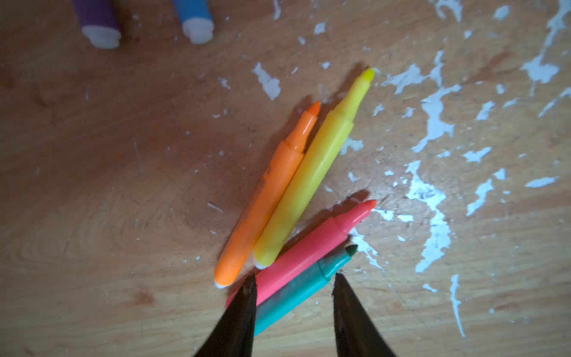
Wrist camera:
> Which way, rightward or leftward in the camera's view, must the blue pen at <199, 21> be slid to knock into the purple pen at <100, 26>?
A. rightward
B. leftward
B.
> If the picture were reflected across its vertical centre line, is the purple pen at <100, 26> then to the right or left of the blue pen at <199, 21>?
A. right
B. left
A.
